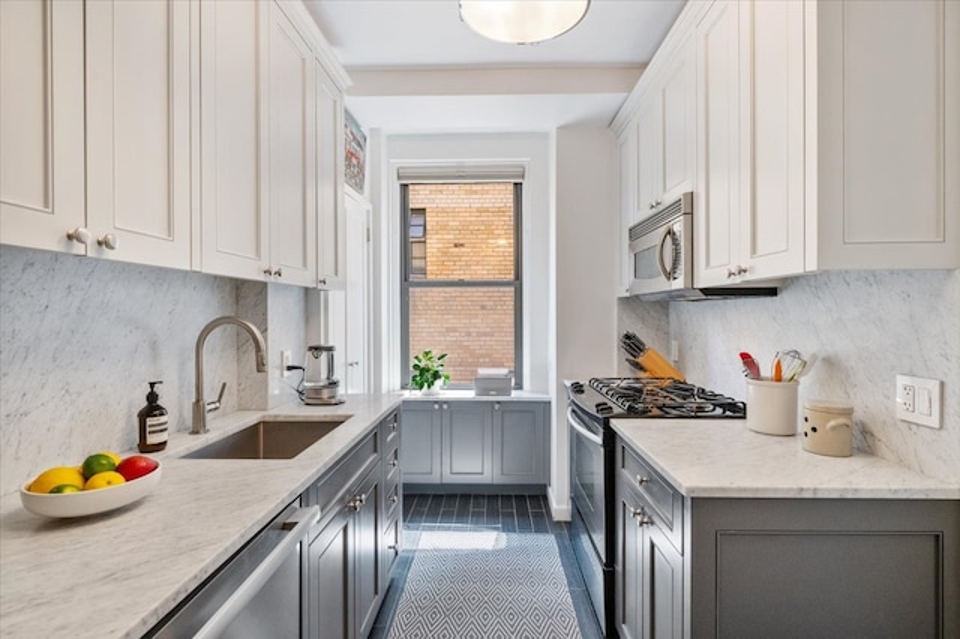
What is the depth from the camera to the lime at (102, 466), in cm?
106.3
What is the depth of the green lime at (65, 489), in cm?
97.8
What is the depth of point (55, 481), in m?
0.992
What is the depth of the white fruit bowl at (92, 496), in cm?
96.9
